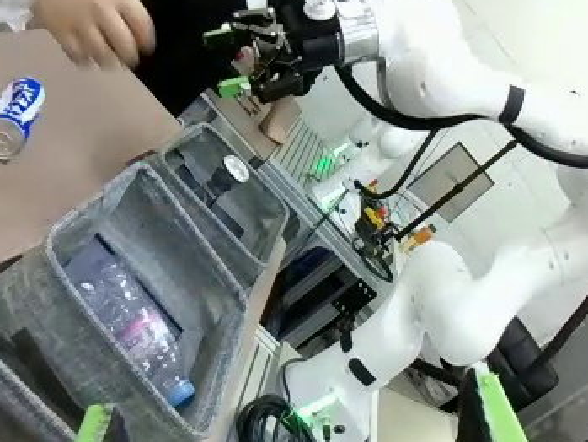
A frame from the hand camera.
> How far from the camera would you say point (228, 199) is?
Approximately 106.5 cm
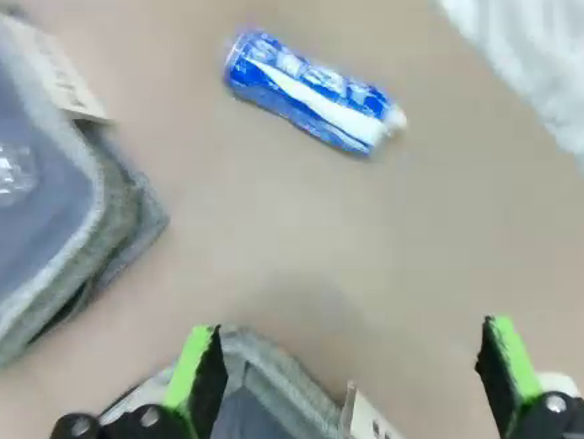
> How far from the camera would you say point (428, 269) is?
Approximately 37.4 cm
